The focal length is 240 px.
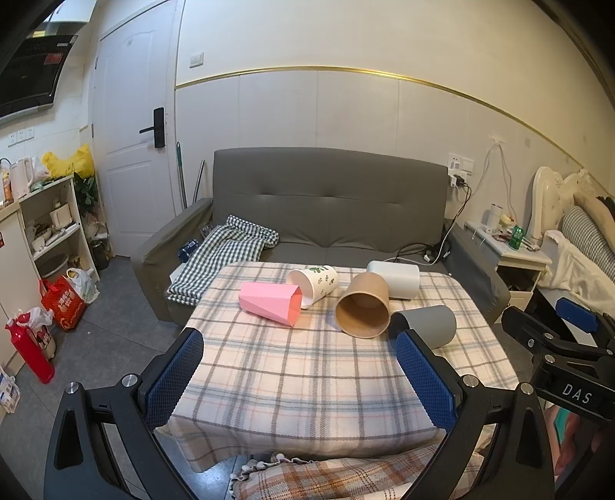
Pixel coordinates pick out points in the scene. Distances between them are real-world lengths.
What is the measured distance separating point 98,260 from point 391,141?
7.110 feet

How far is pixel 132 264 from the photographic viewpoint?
0.717m

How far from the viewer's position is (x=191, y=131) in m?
1.061

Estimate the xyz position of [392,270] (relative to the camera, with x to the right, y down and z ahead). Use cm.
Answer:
(17.8, 1.3, 42.6)

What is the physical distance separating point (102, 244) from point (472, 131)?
2.639 m

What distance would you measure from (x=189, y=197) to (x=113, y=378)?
1048mm

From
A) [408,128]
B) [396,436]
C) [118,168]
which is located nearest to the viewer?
[396,436]

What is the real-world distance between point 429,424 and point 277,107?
1249 millimetres

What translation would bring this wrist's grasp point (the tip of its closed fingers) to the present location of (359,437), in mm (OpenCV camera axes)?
(72, 168, 86)

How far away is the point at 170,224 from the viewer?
0.930 meters

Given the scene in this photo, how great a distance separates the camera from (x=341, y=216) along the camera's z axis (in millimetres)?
1052

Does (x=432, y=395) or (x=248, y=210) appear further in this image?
(x=248, y=210)

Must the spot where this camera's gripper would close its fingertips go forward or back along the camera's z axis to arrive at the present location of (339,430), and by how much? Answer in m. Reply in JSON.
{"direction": "forward", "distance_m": 0.096}

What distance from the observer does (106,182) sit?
1.264 meters

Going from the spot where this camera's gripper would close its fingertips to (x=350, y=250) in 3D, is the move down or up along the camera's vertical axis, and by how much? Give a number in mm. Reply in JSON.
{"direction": "up", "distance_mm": 96}

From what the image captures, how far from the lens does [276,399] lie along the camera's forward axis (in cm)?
26.5

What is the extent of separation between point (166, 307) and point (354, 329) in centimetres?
78.0

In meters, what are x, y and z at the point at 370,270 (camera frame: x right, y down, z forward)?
(0.135, 0.013, 0.434)

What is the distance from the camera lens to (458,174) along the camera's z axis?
95.2 cm

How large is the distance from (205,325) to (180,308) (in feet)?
1.596

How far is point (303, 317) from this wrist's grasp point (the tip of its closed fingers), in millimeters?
280

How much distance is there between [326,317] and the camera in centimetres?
40.5

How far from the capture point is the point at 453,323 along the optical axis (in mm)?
306

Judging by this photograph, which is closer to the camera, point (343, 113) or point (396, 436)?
point (396, 436)

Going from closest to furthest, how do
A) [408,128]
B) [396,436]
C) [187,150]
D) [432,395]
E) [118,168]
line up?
[432,395] < [396,436] < [408,128] < [187,150] < [118,168]

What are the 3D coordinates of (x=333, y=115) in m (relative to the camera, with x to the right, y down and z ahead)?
(0.162, -0.705, 0.954)

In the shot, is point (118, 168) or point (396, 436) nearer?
point (396, 436)
